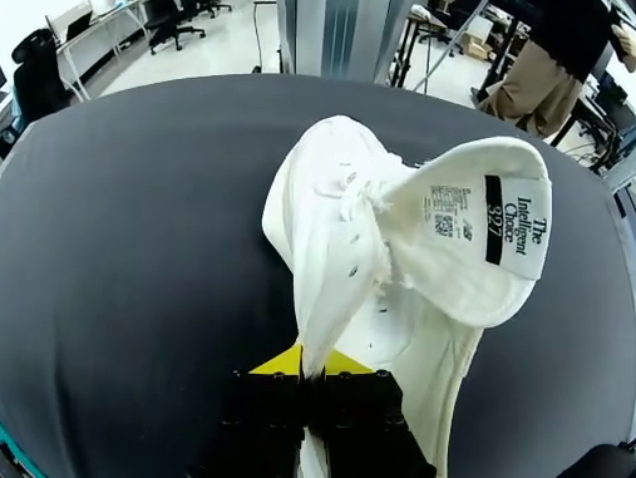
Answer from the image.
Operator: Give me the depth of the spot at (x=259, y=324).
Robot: 7.9 inches
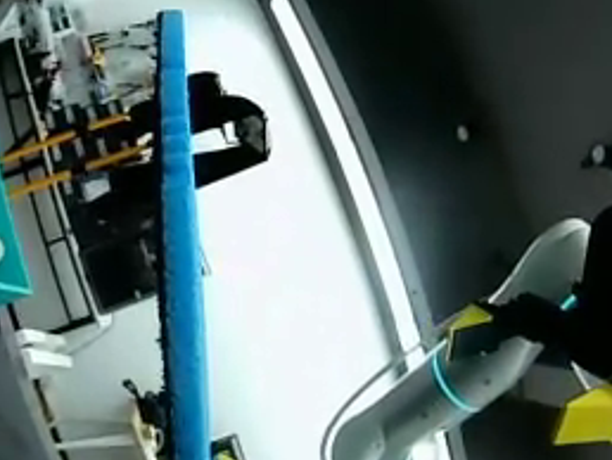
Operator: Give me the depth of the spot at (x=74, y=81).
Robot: 120.9 inches
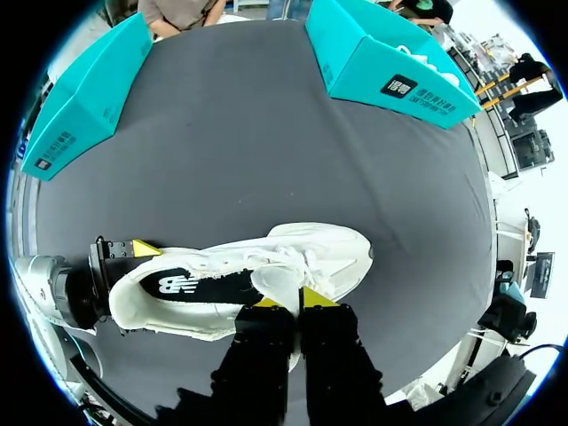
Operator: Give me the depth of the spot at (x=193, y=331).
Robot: 5.0 inches
